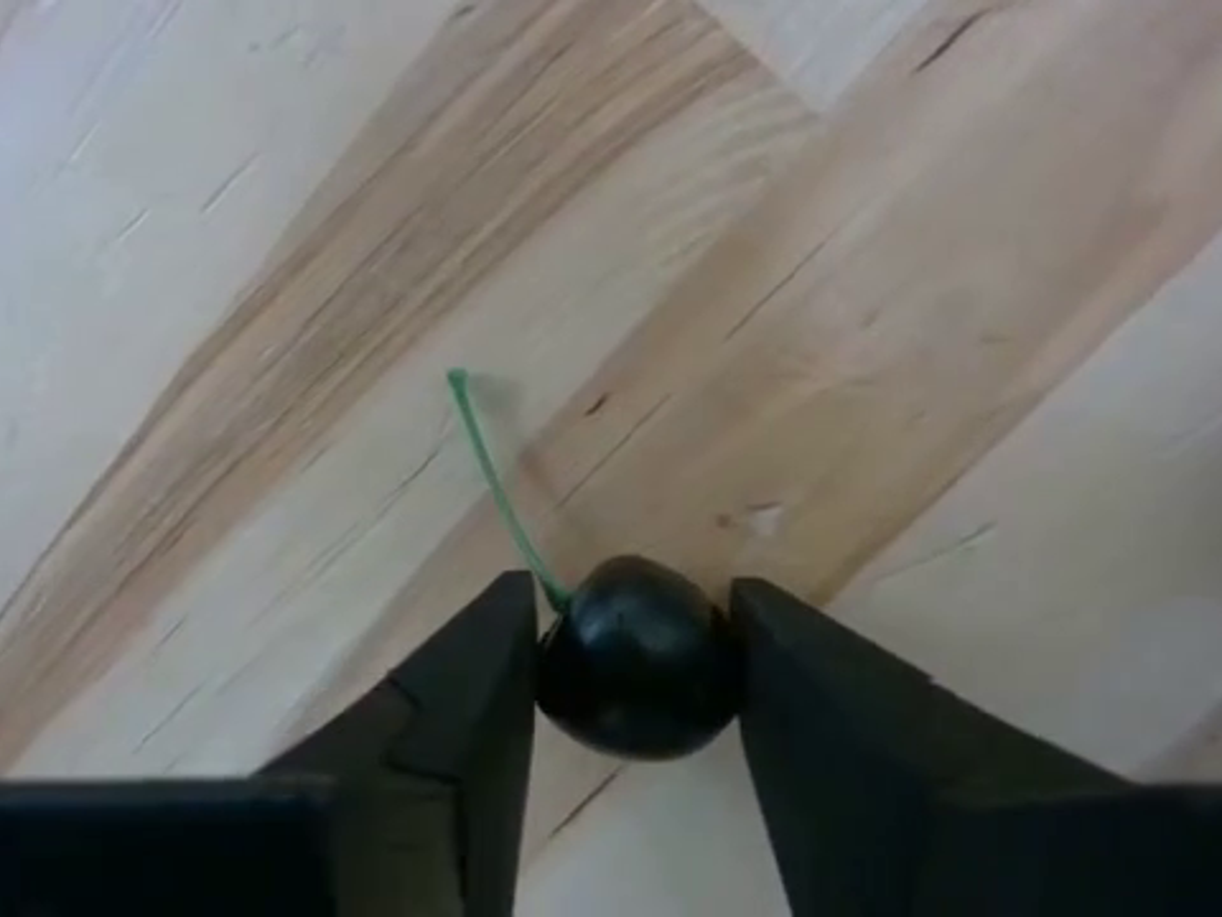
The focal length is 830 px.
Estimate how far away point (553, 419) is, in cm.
10.9
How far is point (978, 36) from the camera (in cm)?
9.6
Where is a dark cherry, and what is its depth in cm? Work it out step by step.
Pixel: (642, 648)
Endpoints: (567, 613), (727, 725)
Span in pixels = √((727 − 567)² + (725 − 613)²) = 195 px
Real span ≈ 2.3 cm
Depth = focal length × real span / span in pixels = 830 × 2.3 / 195 = 9.8 cm
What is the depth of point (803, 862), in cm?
8.1
